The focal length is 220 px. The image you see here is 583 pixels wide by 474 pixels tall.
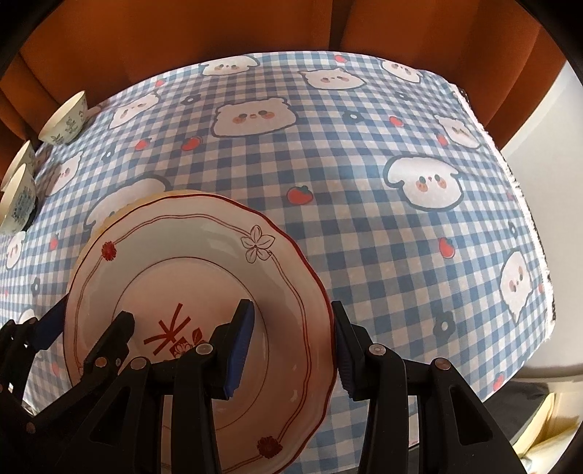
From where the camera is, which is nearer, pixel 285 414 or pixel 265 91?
pixel 285 414

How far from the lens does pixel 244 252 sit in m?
0.121

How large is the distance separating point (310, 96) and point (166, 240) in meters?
0.259

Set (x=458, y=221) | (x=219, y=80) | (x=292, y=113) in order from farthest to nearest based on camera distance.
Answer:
(x=219, y=80)
(x=292, y=113)
(x=458, y=221)

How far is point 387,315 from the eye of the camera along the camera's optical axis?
0.160m

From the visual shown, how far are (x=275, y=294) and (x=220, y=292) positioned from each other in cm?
3.6

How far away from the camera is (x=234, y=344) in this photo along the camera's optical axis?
0.080m

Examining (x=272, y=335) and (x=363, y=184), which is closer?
(x=272, y=335)

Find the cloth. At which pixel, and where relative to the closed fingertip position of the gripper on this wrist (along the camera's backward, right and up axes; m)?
(364,182), offset (-0.072, 0.071, 0.102)

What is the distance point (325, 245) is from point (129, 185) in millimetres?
217

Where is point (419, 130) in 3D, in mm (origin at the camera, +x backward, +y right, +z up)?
(-241, 181, 167)

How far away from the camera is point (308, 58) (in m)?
0.286

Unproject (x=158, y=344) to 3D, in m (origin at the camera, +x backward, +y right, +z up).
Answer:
(-0.113, -0.080, -0.058)

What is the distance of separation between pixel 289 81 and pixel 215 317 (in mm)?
325

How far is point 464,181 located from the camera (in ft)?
0.703

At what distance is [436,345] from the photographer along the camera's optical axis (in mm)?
151

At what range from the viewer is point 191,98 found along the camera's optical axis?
0.816ft

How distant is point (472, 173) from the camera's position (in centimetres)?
22.3
